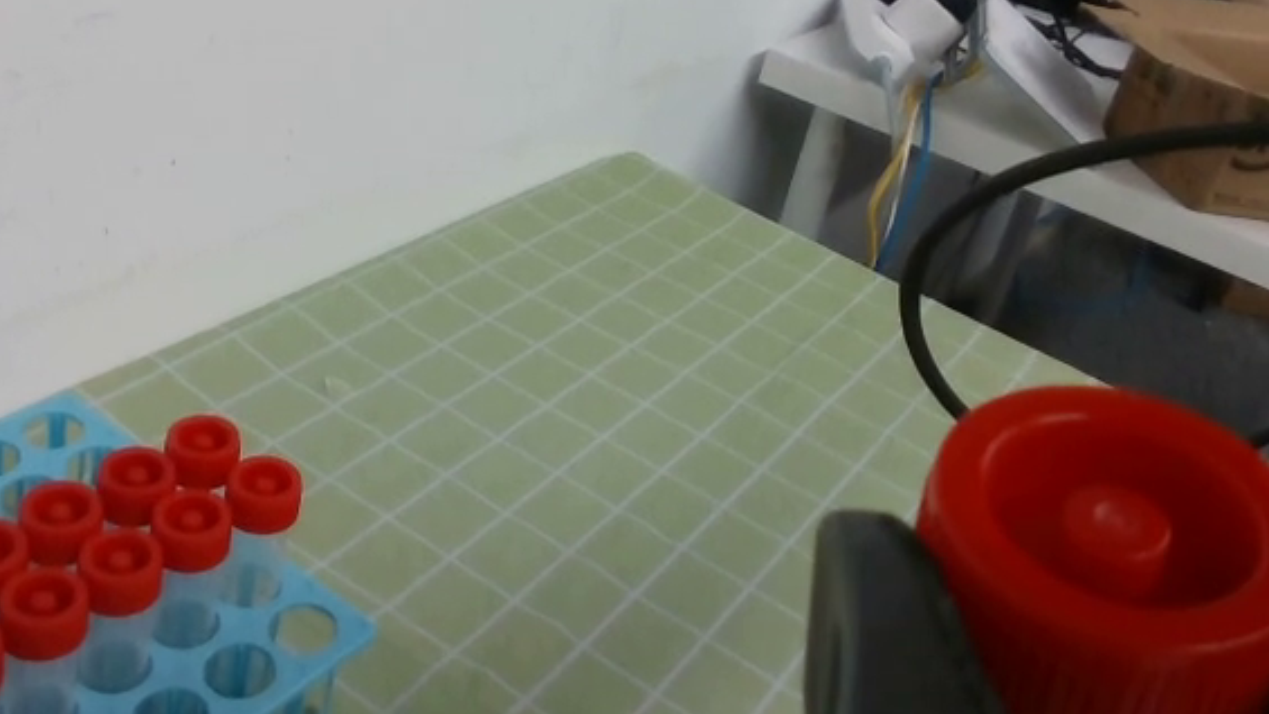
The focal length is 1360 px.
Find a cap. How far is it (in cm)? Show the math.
Pixel: (120, 562)
Endpoints: (121, 531), (121, 614)
Size in pixels = 614 − 531 = 83 px
Actual size ≈ 3.0 cm
Depth = focal length × actual size / size in pixels = 1360 × 3.0 / 83 = 49.2 cm
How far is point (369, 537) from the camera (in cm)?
66.1
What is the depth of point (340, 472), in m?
0.698
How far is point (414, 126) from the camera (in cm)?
85.3
